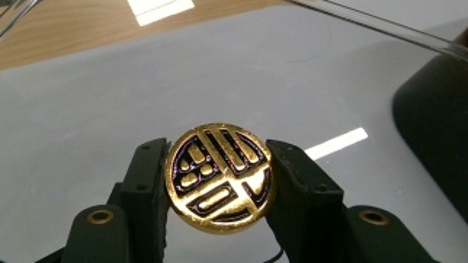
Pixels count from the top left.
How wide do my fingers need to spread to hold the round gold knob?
Around 1.2 inches, I'd say.
